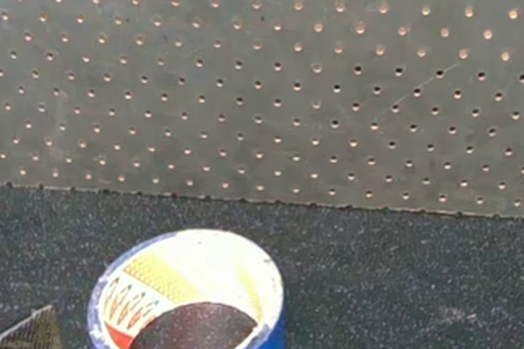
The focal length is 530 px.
| Hand cam up/down from the gripper axis for the tape roll | Down |
| TCP lateral offset to the tape roll | 7.1 centimetres left |
| gripper advance to level with the pegboard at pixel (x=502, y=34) | 24.1 centimetres |
